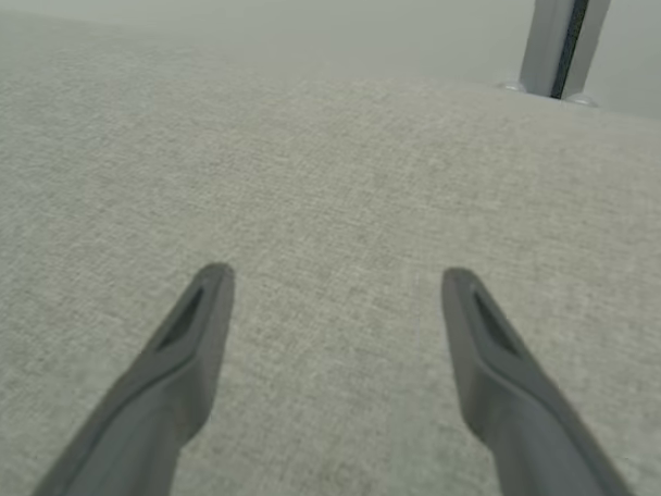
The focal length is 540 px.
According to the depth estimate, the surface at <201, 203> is 7.3 in from the camera.
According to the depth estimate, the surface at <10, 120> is 9.5 in from the camera.
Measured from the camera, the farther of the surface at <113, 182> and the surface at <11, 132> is the surface at <11, 132>.
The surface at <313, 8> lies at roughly 23.5 in from the camera.
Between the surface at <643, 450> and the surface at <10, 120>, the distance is 10.6 in.
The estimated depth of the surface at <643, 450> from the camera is 4.4 in.
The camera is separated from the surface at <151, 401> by 2.9 in.
